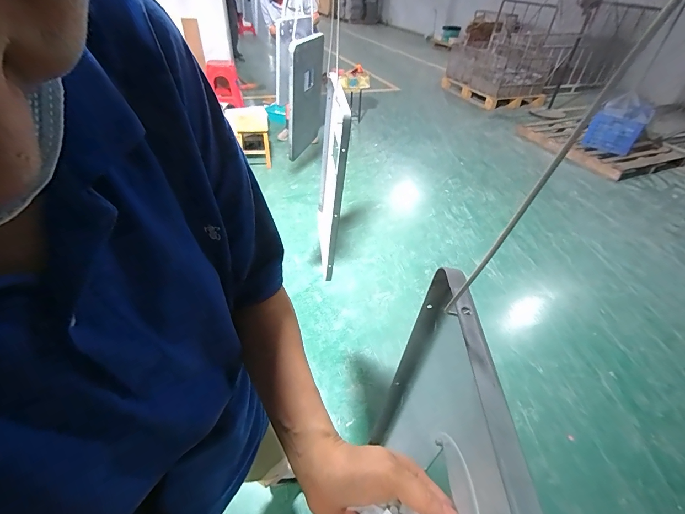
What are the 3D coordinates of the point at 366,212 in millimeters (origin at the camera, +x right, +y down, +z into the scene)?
(177, -332, 2457)

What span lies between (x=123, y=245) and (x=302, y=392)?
0.633 feet

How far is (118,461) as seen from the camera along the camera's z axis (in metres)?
0.23

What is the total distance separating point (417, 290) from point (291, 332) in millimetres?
1593

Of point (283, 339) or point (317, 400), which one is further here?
point (283, 339)

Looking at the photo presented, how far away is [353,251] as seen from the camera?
208.3 centimetres

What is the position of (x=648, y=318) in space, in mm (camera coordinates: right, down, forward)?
(1656, 333, 1804)

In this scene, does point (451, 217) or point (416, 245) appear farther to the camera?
point (451, 217)

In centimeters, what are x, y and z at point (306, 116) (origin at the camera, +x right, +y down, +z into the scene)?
(-16.2, -63.0, 149.5)

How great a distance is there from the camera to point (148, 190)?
22.1cm

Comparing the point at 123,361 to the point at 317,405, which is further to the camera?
the point at 317,405

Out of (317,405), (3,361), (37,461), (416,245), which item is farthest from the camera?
(416,245)

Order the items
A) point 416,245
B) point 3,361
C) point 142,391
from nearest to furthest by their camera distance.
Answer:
point 3,361 → point 142,391 → point 416,245

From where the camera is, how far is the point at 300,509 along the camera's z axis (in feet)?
3.51

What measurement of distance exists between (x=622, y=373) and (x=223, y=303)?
1942 millimetres

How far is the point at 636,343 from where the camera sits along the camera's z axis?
1669mm

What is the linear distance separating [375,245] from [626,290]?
1502 millimetres

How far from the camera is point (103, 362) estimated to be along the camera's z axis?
19.7cm

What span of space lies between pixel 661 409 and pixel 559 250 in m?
1.07

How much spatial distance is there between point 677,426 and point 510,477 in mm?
1822

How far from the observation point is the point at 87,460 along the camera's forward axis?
0.21 m

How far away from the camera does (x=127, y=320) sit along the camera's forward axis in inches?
8.36

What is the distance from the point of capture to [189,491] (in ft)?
1.04
